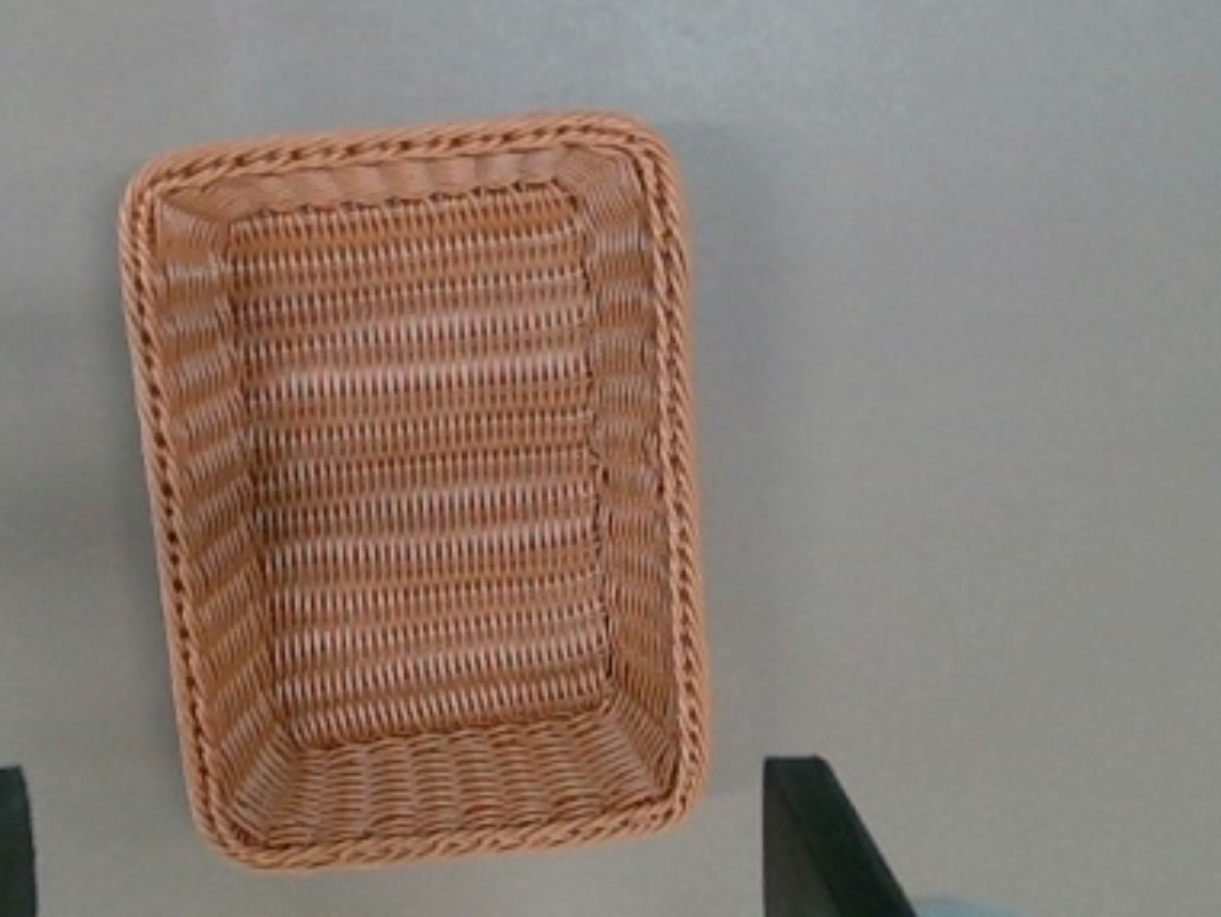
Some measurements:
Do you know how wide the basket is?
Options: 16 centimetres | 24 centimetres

24 centimetres

